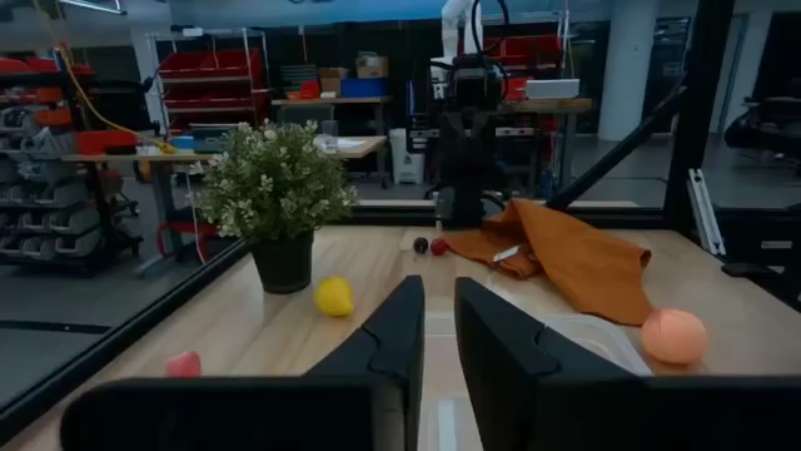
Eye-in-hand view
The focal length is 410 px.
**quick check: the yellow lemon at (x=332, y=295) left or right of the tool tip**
left

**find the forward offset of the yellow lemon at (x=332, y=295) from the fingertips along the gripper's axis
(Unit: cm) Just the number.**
31.3

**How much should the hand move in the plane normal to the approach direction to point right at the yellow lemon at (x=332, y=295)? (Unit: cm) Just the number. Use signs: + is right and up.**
[-9.3, -17.3]

